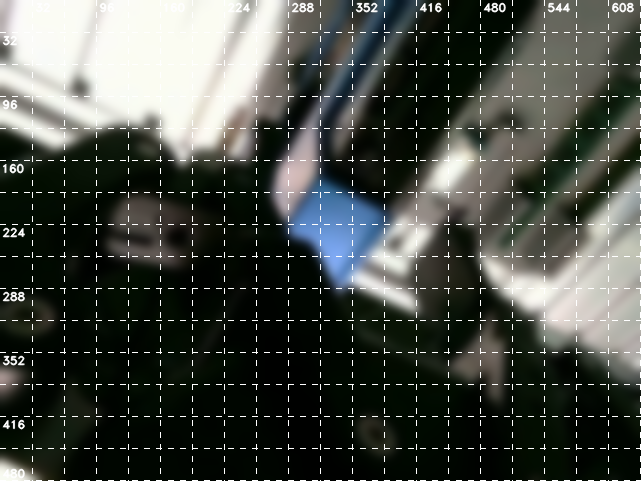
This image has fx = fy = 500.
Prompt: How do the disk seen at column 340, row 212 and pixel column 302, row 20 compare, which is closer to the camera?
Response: the disk seen at column 340, row 212

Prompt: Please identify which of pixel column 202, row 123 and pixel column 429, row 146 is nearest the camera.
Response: pixel column 429, row 146

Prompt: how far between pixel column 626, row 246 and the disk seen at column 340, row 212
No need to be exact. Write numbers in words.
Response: eleven inches

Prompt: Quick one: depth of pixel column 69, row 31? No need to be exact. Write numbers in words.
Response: ten inches

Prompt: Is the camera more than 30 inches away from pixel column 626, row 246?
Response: no

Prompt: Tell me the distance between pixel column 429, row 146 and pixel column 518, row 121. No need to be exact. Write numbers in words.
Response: seven inches

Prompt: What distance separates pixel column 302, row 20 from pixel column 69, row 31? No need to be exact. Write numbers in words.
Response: five inches

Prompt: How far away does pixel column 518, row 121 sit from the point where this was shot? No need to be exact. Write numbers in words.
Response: ten inches

